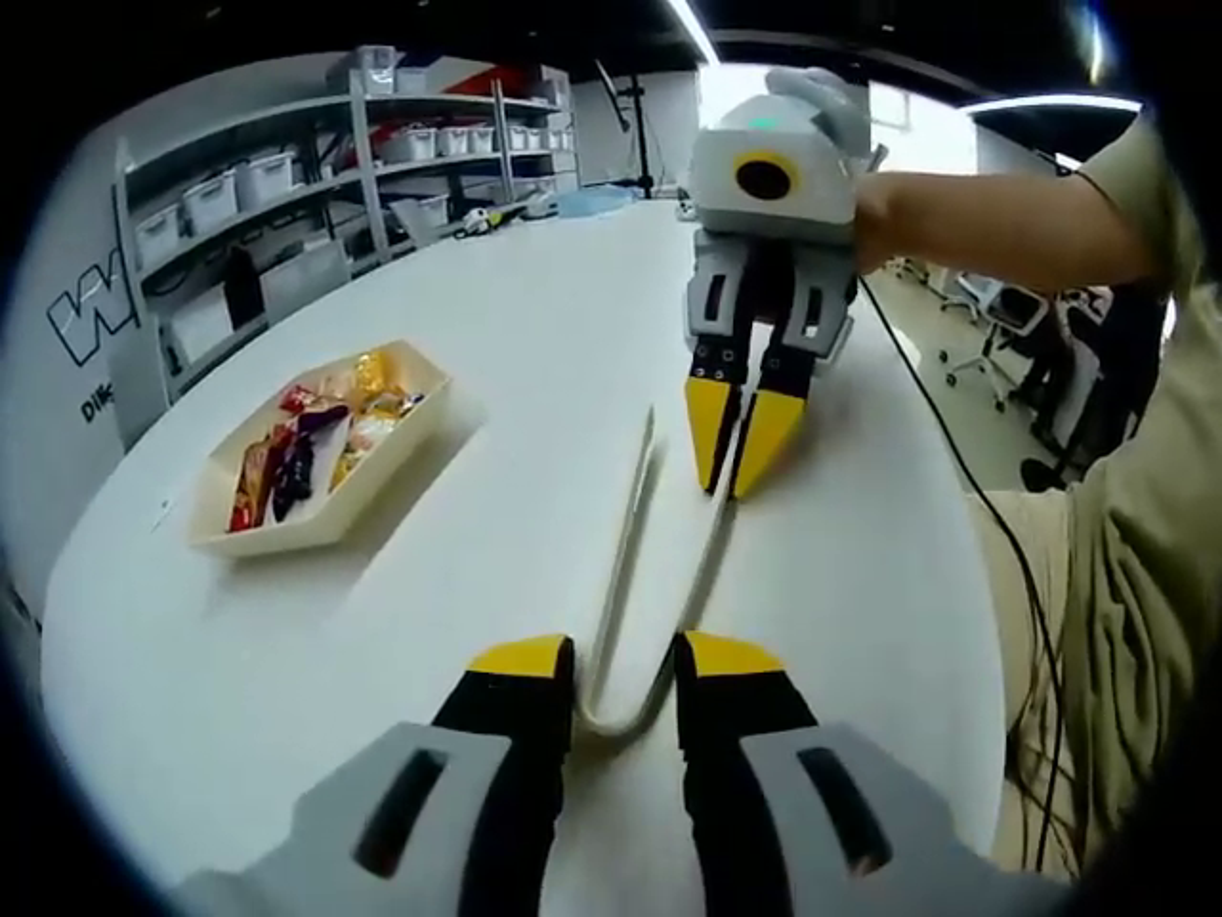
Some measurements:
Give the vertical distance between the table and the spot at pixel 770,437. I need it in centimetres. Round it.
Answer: roughly 3 cm
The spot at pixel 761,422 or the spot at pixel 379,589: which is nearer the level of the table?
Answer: the spot at pixel 379,589
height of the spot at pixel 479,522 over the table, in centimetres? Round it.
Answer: roughly 0 cm
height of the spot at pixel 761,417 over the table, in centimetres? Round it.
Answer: roughly 3 cm
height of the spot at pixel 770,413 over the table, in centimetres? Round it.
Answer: roughly 3 cm
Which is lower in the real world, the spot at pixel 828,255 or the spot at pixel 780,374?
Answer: the spot at pixel 780,374
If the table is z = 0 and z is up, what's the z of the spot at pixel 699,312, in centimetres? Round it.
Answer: roughly 6 cm
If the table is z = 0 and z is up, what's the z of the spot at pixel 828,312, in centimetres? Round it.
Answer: roughly 7 cm
